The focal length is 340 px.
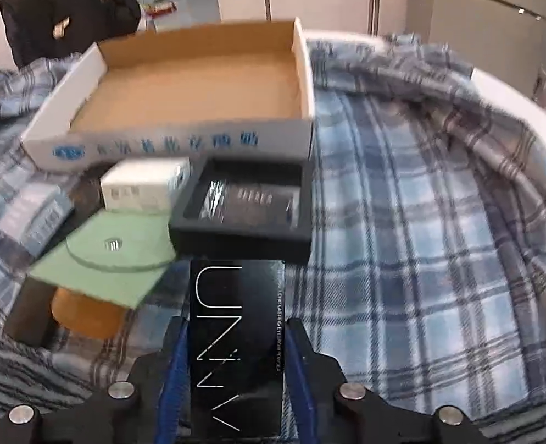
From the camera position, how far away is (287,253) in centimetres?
15.9

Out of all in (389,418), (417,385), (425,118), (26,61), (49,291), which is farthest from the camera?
(26,61)

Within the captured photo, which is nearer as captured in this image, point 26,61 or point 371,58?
point 371,58

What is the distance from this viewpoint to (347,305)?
0.177 m

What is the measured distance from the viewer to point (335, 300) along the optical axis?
7.05 inches

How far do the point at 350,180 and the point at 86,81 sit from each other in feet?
0.985

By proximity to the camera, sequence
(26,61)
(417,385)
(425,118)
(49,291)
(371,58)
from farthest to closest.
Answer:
(26,61), (371,58), (425,118), (49,291), (417,385)

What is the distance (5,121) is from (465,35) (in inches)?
54.11

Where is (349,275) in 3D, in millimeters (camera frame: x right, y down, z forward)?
(44, 30, 188)

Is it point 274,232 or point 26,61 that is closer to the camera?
point 274,232

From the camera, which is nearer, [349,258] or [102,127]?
[349,258]

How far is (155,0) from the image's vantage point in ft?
9.636

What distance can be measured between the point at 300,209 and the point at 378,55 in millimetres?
230

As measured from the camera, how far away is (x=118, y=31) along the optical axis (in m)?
1.218

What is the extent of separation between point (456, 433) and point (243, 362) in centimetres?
7.5

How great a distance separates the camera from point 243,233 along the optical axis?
154 millimetres

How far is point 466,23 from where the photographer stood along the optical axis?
93.0 cm

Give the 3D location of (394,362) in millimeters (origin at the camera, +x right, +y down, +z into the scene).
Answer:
(64, 70, 156)

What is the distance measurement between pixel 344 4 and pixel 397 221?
5.196ft

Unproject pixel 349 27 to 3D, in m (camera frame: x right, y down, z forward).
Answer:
(0.404, -0.965, 1.457)

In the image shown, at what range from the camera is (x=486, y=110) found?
8.29 inches

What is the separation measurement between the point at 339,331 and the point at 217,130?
0.149 meters

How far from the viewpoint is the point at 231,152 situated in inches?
9.34
